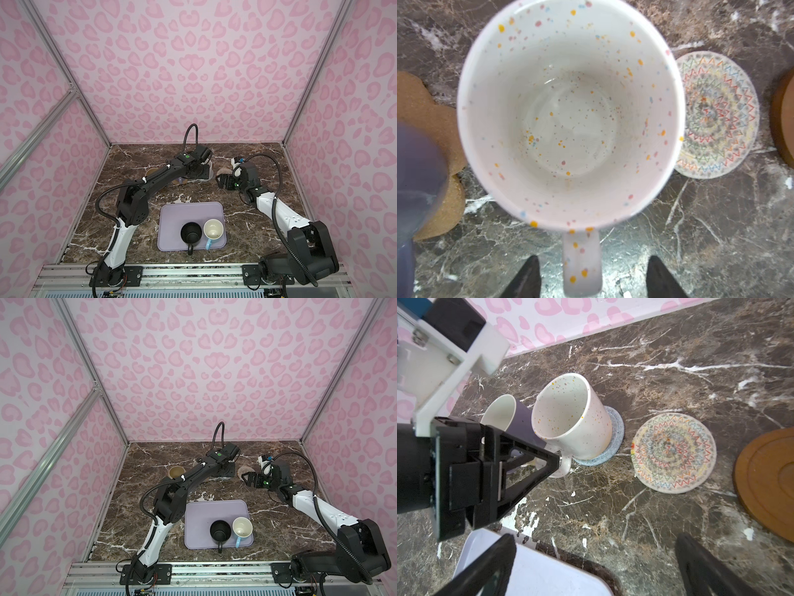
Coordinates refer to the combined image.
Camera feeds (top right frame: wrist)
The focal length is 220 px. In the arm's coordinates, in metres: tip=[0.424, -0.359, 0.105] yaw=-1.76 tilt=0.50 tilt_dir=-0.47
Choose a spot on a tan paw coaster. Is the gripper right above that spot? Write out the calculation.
Tan paw coaster: pixel (402, 99)
Going straight down, the gripper lands at: (590, 269)
Error right in the image ≈ -0.128 m
Error up in the image ≈ 0.084 m
Image right, in the arm's axes = (cos(yaw), sin(yaw)) = (cos(-1.76), sin(-1.76)) = (-0.188, -0.982)
Image up, in the arm's axes = (-sin(yaw), cos(yaw)) = (0.982, -0.188)
Move = error right * image right + error up * image up = -0.128 * (-0.188, -0.982) + 0.084 * (0.982, -0.188) = (0.107, 0.110) m
Target = tip + move = (0.424, -0.359) + (0.107, 0.110) = (0.531, -0.249) m
Length of the move = sqrt(0.107^2 + 0.110^2) = 0.153 m
Lined up (within 0.02 m)? 0.153 >= 0.02, so no
